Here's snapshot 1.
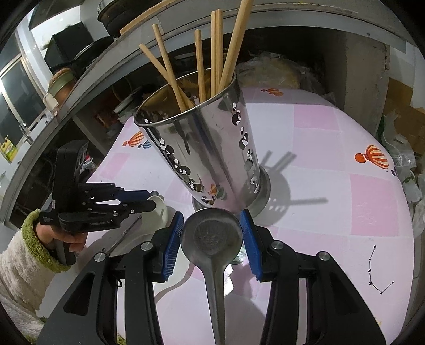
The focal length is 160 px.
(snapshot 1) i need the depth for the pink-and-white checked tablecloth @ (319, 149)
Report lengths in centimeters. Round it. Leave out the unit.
23
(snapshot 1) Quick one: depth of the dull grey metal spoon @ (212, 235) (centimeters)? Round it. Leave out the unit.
10
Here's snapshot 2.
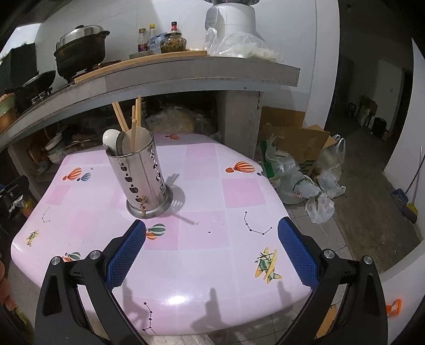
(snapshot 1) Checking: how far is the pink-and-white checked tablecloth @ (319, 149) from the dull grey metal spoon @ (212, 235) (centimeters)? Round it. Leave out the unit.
23
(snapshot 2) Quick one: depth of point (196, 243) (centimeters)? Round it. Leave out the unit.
29
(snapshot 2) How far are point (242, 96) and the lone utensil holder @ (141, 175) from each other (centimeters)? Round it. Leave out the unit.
41
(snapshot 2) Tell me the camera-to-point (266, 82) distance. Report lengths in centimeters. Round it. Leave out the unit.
42
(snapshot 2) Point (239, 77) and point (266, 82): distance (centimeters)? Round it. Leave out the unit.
9
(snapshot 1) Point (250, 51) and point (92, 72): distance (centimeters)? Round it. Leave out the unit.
65
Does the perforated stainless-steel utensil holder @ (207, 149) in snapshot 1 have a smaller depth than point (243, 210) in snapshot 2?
yes
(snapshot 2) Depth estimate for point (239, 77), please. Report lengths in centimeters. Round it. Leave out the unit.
40
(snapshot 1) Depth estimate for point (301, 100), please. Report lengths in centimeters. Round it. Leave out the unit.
31
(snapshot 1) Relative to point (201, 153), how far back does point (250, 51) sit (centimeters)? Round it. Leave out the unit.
44
